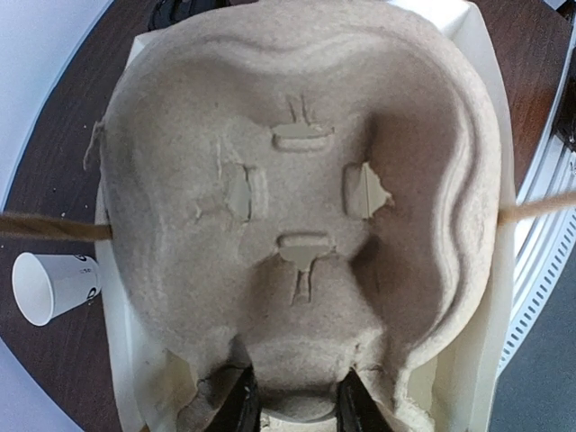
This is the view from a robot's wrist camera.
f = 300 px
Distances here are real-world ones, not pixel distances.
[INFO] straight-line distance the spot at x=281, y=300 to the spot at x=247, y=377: 1.1 inches
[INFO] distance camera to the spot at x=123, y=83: 2.5 inches
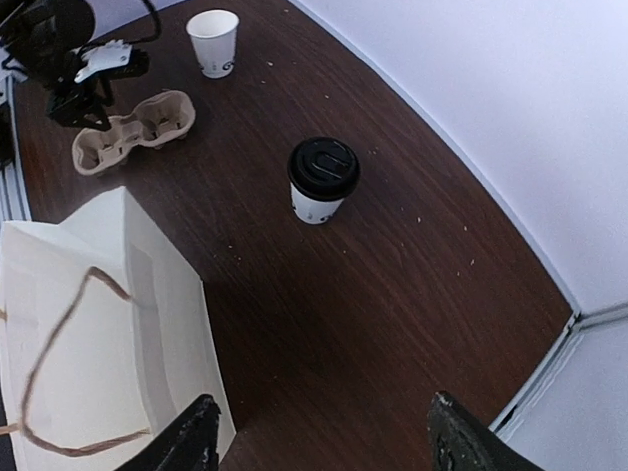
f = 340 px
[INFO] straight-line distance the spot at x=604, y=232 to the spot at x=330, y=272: 18.0 inches
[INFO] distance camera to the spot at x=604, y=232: 16.2 inches
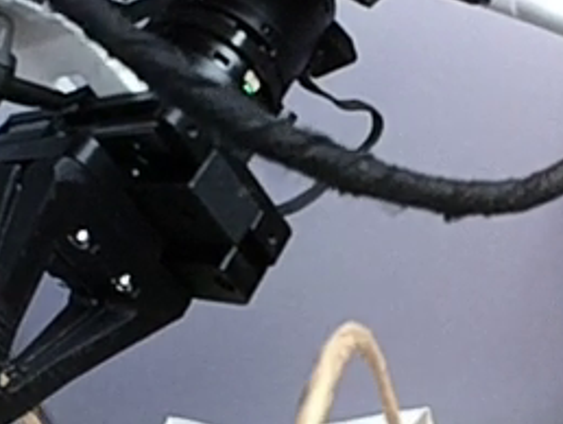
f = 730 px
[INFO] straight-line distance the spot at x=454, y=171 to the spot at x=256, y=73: 16.6 inches
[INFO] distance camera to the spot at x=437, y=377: 29.4 inches
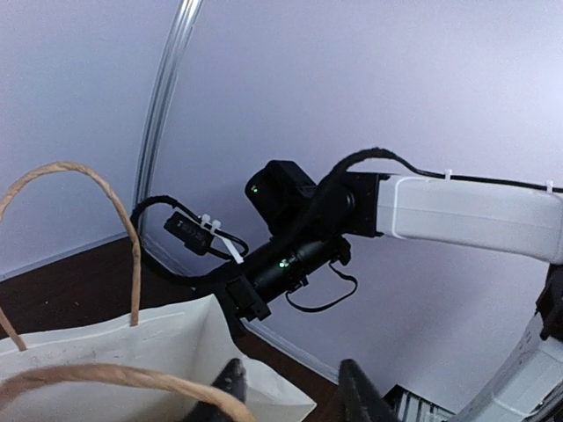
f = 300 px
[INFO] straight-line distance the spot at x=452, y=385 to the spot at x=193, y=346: 20.0 inches
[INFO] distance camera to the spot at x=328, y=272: 19.8 inches
